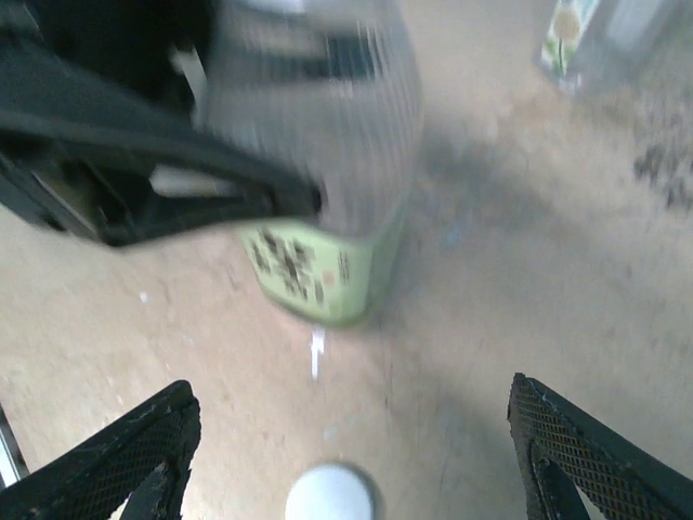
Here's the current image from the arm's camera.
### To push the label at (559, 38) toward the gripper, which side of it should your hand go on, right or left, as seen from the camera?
right

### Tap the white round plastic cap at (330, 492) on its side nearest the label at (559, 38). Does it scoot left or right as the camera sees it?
left

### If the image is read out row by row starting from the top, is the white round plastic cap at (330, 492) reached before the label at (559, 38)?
no

